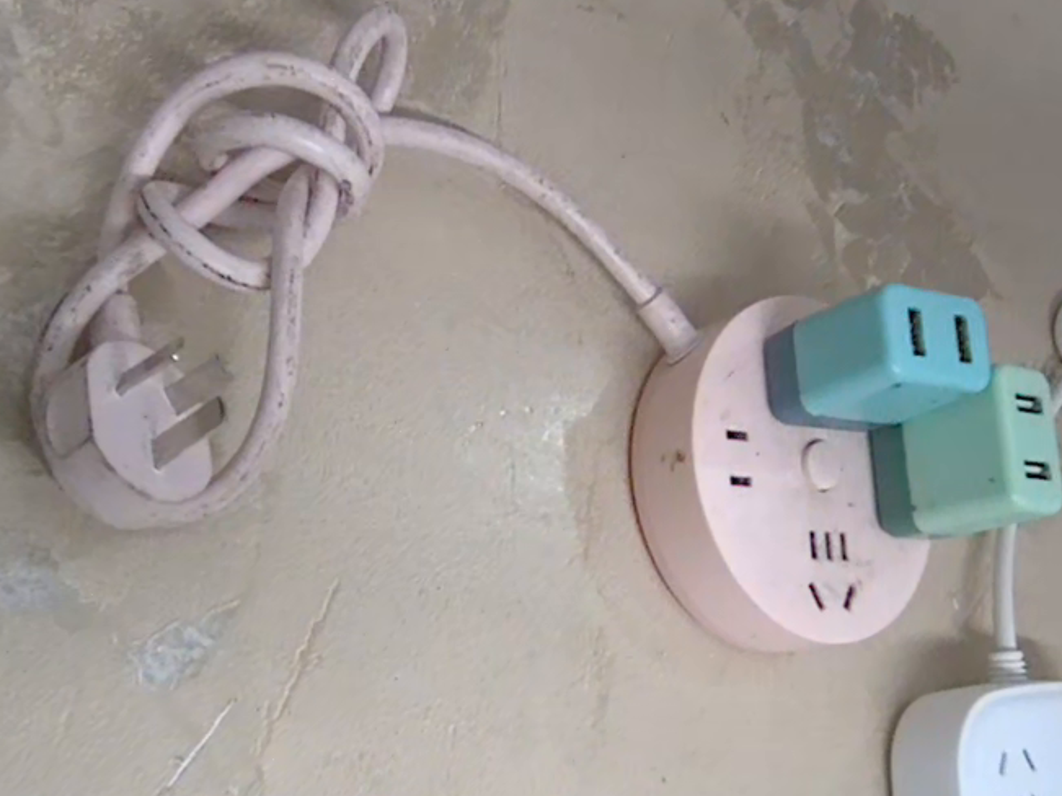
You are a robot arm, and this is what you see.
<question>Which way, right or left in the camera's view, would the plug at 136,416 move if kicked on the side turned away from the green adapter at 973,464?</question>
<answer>right</answer>
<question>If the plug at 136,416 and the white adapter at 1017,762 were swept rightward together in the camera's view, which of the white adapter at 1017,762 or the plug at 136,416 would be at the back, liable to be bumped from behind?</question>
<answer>the plug</answer>
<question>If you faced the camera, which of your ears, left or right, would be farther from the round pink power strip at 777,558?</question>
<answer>right</answer>
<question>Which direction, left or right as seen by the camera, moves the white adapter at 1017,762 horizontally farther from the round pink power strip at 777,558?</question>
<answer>right</answer>
